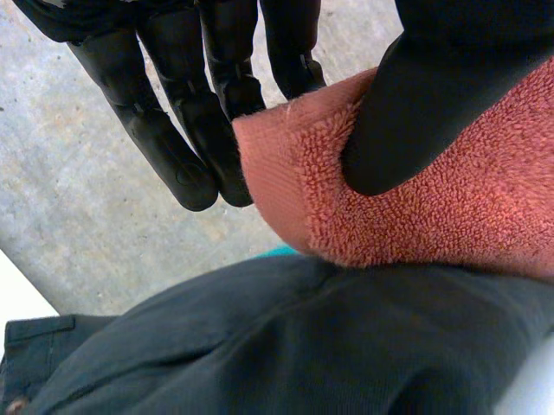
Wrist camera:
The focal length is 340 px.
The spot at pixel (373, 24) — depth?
Around 22.3 in.
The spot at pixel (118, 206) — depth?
Around 20.1 in.
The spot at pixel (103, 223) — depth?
Around 20.0 in.
